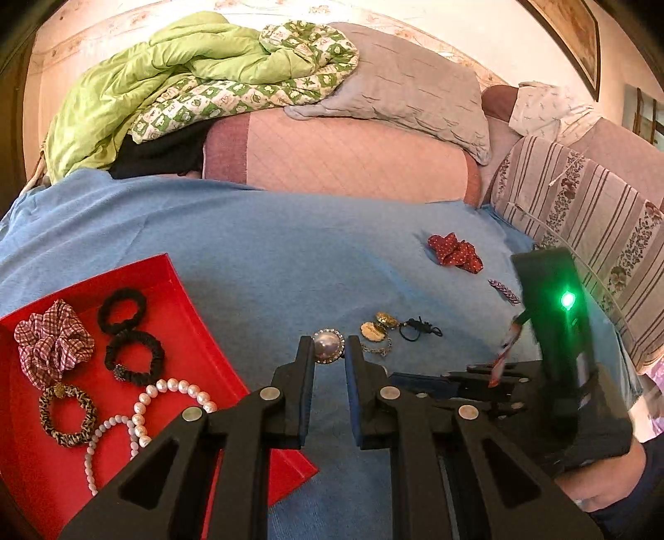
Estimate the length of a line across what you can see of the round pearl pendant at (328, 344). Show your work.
True span ≈ 1.8 cm
Edges: (327, 328), (331, 363)
Apparent span = √((331 − 327)² + (363 − 328)²) = 35 px
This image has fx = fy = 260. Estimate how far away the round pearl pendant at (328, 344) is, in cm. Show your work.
Depth = focal length × true span / apparent span = 260 × 1.8 / 35 = 13.4 cm
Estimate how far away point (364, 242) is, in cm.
38.6
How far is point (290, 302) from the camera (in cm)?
25.8
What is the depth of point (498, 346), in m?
0.252
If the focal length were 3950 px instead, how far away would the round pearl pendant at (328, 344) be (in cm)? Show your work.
Depth = focal length × true span / apparent span = 3950 × 1.8 / 35 = 203.1 cm
